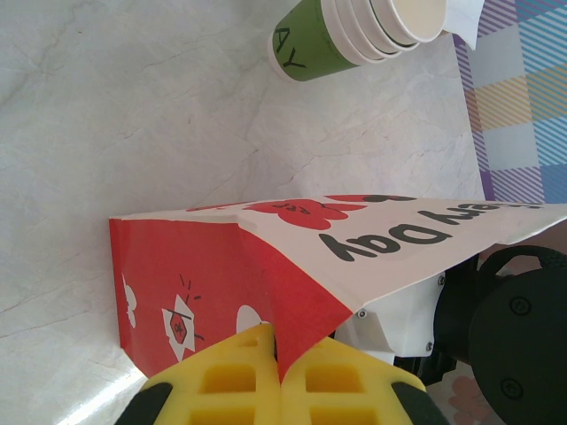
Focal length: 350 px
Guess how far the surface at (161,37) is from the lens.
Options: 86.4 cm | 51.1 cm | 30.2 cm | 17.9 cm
30.2 cm
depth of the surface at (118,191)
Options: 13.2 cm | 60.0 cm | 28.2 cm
28.2 cm
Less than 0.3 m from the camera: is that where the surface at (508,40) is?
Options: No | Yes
No
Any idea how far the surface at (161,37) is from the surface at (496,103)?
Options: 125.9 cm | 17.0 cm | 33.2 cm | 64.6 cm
64.6 cm
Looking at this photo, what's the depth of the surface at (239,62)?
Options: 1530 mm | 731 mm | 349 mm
349 mm
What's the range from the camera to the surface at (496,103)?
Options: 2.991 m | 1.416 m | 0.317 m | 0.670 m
0.670 m
